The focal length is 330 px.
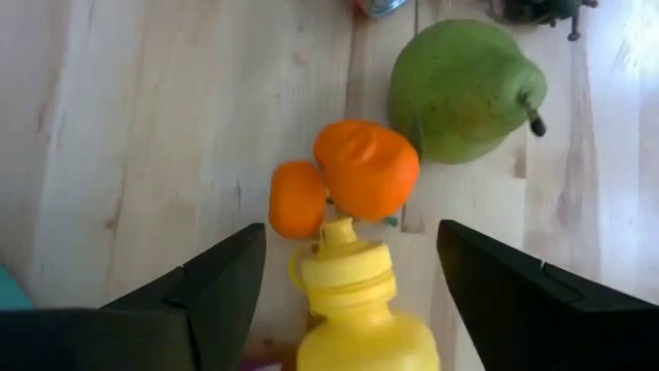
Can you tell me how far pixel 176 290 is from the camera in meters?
0.064

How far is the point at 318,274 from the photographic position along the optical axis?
160mm

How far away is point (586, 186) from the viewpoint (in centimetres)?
23.7

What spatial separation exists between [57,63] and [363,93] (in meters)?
0.194

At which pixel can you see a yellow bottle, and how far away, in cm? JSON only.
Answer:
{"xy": [360, 309], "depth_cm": 15.8}

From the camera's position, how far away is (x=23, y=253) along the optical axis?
0.198 meters

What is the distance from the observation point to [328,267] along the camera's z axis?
0.157 m

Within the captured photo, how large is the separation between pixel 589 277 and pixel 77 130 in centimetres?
35.4

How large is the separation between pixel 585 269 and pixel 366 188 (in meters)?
0.194

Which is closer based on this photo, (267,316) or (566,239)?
(267,316)

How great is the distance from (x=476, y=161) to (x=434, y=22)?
0.334ft

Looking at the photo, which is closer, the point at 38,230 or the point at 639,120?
the point at 38,230

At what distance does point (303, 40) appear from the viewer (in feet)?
0.731

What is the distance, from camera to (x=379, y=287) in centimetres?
16.1

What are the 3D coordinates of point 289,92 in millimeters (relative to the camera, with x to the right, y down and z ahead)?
(-26, -60, 219)

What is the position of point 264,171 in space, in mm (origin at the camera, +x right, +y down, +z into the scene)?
(-41, -8, 215)

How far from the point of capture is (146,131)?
20.9 cm
